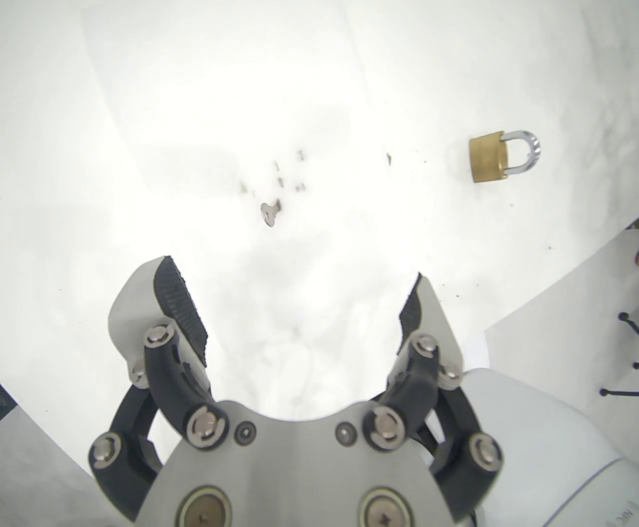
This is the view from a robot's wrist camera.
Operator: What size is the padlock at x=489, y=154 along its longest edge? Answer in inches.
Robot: Around 2.3 inches, longest side.
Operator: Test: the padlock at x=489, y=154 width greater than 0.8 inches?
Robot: yes
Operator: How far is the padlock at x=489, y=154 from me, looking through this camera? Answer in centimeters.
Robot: About 21.9 centimeters.
